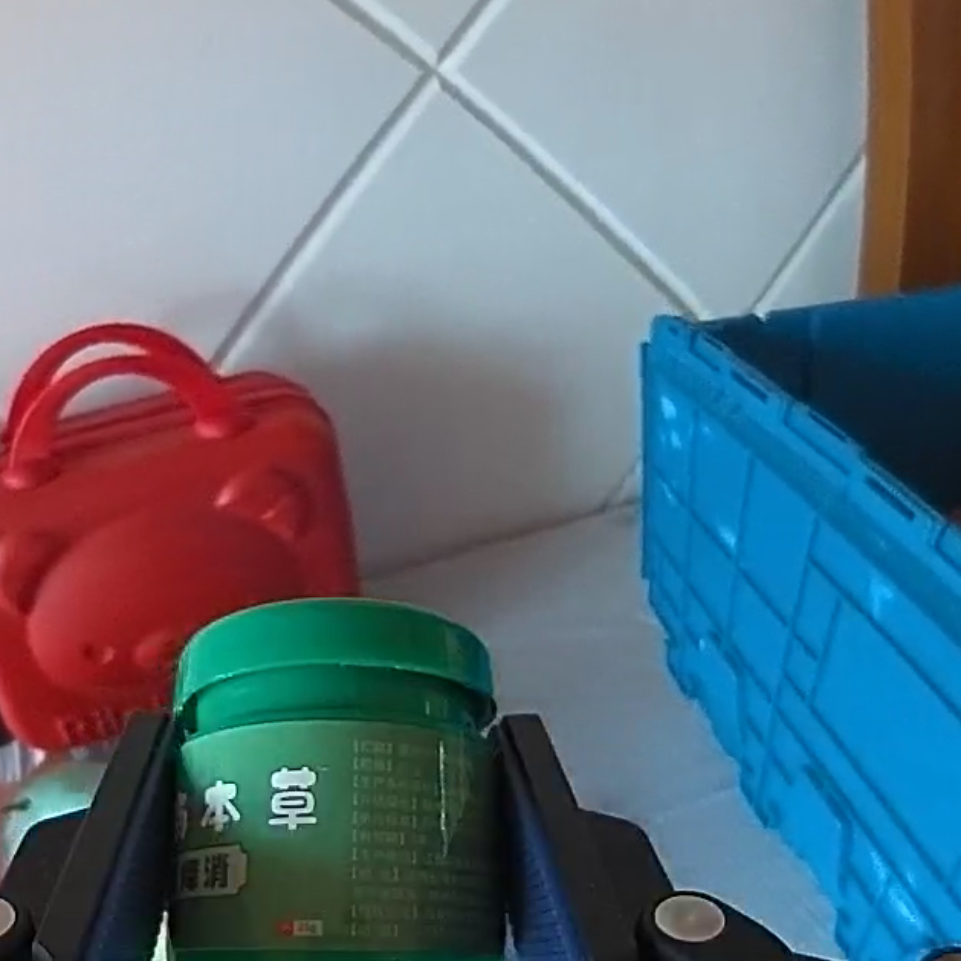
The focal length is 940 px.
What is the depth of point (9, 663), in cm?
63.8
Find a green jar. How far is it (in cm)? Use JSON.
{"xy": [333, 793], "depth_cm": 9.5}
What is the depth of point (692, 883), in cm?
54.1
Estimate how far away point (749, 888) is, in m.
0.530
